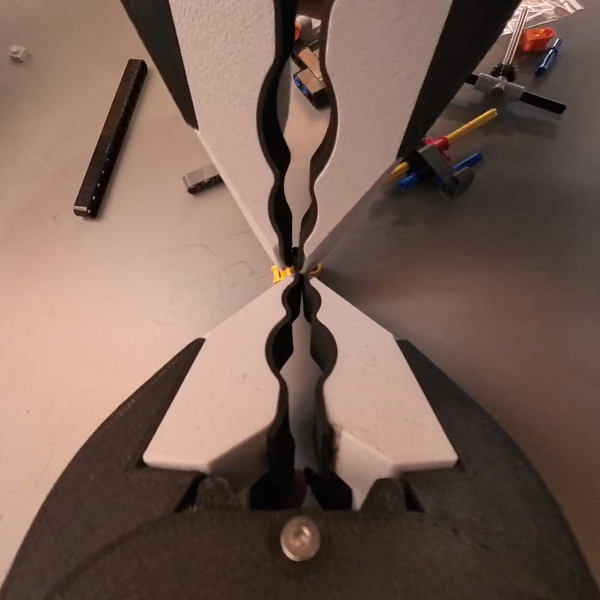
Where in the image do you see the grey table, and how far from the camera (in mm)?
(40, 301), 165 mm

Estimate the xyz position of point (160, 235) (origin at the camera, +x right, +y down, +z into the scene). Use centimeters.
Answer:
(-7.2, -3.3, 17.1)

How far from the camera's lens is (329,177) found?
9.9 cm

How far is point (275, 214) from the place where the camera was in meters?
0.115

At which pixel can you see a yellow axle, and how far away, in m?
(473,126), 0.167 m

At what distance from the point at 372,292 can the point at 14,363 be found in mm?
174

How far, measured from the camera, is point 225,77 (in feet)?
0.280

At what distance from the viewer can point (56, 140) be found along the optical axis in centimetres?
19.2

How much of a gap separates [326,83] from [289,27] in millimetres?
15

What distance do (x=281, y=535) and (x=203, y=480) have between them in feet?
0.061

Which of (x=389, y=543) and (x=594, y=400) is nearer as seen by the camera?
(x=389, y=543)

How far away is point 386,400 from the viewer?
7.5 cm

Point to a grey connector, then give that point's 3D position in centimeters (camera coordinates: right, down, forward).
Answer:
(502, 85), at (10.6, -11.1, 17.3)

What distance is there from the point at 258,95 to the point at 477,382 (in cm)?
13.7

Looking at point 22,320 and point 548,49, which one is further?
point 548,49

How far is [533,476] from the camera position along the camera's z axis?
0.059m

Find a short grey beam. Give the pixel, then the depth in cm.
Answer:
[203, 182], 17.2 cm

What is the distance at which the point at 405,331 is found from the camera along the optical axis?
5.88 inches

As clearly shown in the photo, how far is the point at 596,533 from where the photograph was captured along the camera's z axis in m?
0.122

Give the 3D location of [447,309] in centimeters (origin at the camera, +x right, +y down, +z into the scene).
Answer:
(6.9, 0.4, 15.1)

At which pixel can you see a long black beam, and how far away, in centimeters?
[111,138], 18.2 centimeters

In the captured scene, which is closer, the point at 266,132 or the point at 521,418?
the point at 266,132
